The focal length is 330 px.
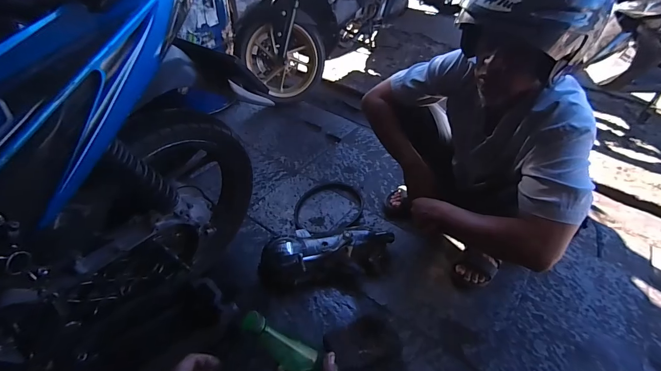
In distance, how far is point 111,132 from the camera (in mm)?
473

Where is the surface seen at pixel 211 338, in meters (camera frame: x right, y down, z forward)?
(-0.285, 0.365, 0.795)

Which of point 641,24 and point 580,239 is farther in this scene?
point 641,24

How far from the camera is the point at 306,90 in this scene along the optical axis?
1685 mm

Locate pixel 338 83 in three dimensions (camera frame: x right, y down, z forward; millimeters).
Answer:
(51, -621, 2012)

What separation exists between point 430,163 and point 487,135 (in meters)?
0.171

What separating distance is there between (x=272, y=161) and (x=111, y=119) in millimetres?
909

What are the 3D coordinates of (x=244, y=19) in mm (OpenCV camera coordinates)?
(-377, -728, 1454)

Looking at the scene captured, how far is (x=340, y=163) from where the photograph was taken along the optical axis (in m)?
1.369

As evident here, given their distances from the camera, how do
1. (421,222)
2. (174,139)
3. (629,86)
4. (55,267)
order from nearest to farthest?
(55,267) < (174,139) < (421,222) < (629,86)

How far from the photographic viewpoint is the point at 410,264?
1028 millimetres

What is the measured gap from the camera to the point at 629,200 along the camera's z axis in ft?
4.129

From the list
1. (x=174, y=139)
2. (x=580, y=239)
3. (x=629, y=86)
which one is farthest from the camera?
(x=629, y=86)

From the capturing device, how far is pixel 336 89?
1.935m

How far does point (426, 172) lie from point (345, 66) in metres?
1.423

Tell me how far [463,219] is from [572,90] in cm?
35.1

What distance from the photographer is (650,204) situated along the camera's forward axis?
1.217m

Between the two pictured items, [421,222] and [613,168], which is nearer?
[421,222]

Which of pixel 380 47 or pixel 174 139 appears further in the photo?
pixel 380 47

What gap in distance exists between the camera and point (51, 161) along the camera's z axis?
41.6 centimetres

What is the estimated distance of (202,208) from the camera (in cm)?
78.6

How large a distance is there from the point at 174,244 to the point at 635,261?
134.0 cm

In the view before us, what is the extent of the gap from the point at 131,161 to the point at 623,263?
1352mm
